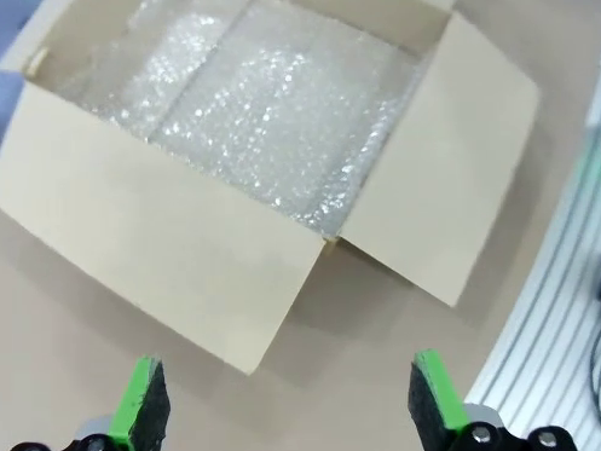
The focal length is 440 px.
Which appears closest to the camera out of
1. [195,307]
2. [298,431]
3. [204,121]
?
[195,307]

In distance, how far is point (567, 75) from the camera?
47.3cm

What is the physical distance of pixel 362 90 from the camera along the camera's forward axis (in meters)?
0.455

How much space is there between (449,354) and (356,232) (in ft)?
0.602

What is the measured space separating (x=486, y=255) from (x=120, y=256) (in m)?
0.357

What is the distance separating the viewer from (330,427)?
39.4 cm

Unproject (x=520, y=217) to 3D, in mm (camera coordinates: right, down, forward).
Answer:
(240, -11, 437)

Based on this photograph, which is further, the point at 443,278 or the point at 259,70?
the point at 259,70

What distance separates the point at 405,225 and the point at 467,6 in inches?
13.77

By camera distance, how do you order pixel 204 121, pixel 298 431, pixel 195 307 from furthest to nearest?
pixel 204 121, pixel 298 431, pixel 195 307

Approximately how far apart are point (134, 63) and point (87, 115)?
143 millimetres

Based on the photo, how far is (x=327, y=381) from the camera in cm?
40.4

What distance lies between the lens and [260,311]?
1.108 feet

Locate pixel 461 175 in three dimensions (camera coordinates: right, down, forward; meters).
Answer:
(0.137, -0.043, 0.355)

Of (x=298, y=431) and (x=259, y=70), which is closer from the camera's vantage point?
(x=298, y=431)

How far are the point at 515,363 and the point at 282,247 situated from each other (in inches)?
16.50

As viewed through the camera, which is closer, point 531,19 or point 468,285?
point 468,285

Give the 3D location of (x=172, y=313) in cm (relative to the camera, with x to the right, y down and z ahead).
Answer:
(-10.6, 7.3, 34.6)

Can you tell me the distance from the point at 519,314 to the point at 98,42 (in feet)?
2.146

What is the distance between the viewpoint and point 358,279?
1.392 ft

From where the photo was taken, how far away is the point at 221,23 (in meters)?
0.468

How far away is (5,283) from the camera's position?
0.422 metres

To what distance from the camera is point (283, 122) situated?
17.66 inches
